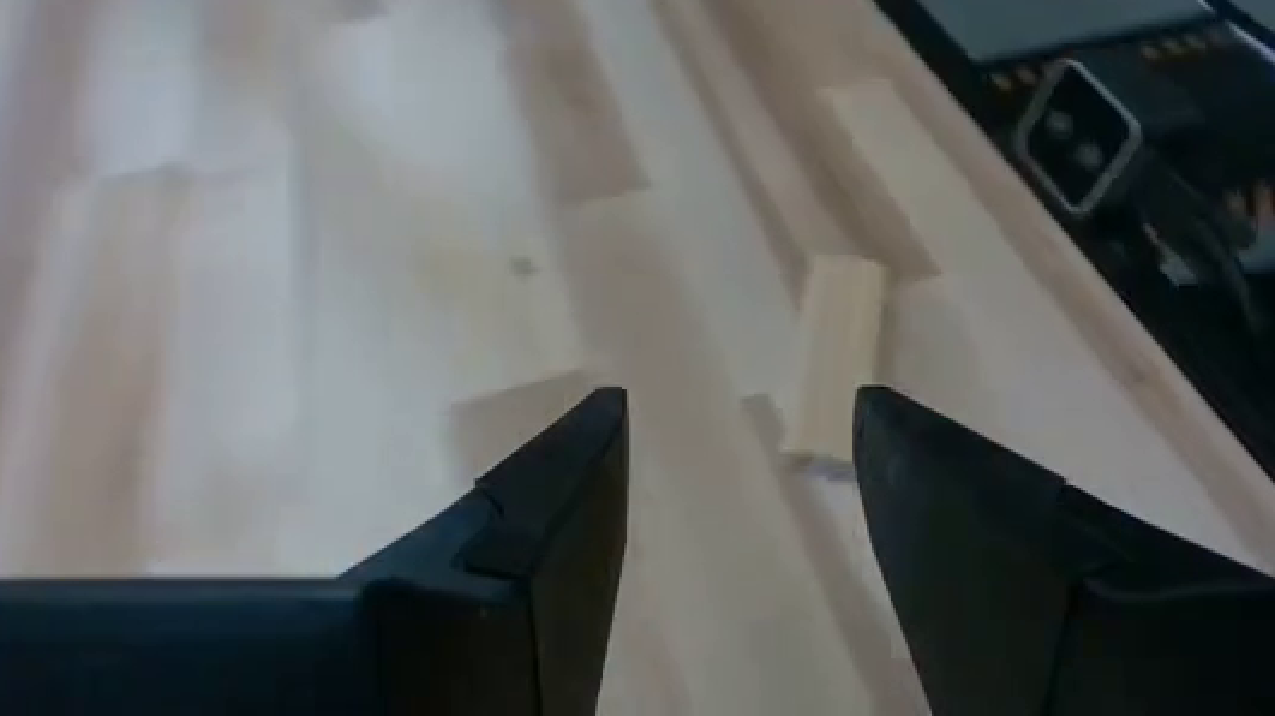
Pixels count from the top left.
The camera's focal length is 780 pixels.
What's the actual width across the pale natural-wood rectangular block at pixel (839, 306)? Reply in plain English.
Around 2.4 cm, I'd say.

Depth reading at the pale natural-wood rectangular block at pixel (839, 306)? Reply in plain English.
It's roughly 25.4 cm from the lens.

